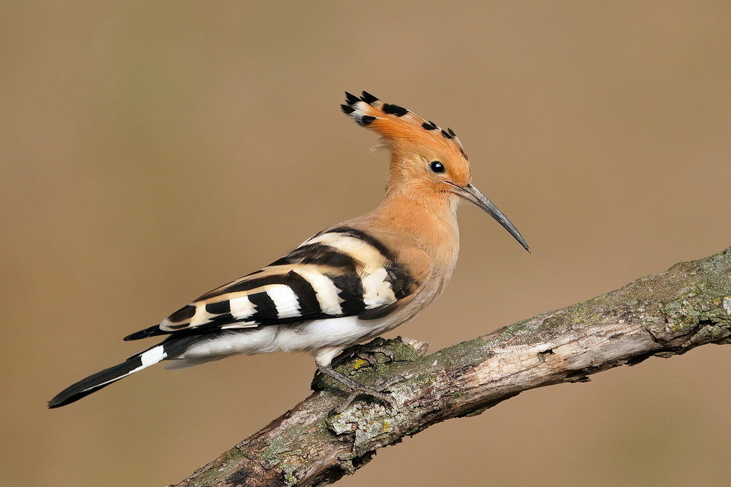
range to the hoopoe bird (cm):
49
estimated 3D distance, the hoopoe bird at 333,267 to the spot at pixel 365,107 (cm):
11
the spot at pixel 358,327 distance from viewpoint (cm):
49
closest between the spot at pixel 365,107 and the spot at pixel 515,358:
spot at pixel 515,358
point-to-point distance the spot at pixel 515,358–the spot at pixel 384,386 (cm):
6
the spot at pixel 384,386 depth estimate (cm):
46
